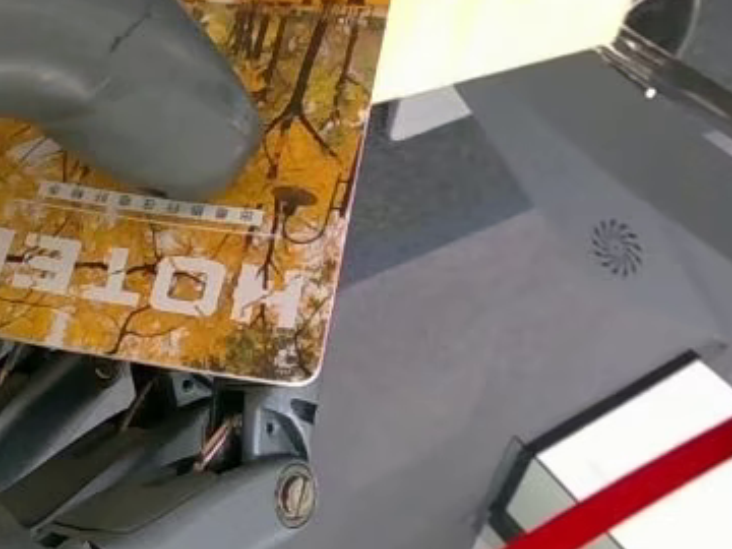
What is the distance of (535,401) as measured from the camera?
125.68 inches

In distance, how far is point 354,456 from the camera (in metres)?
2.614

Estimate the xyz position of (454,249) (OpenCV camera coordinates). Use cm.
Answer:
(21.0, -6.1, 222.9)

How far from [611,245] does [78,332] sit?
136.5 cm

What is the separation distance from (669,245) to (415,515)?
2.117 m

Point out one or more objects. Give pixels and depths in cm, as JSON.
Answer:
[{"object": "orange card", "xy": [173, 226], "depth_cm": 11.6}]

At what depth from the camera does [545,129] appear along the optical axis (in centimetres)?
145.2

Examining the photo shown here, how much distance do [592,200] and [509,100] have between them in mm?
229

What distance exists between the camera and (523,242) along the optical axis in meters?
2.421

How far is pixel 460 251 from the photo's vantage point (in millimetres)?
2256

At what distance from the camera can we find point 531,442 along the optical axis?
11.144 feet

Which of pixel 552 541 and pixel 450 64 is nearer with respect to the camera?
pixel 450 64

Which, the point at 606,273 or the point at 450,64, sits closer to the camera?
the point at 450,64

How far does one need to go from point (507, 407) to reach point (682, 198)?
1.832 metres

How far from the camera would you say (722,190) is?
133.5 cm

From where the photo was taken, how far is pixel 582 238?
57.54 inches

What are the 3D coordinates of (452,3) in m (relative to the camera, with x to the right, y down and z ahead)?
(0.038, -0.126, 0.421)
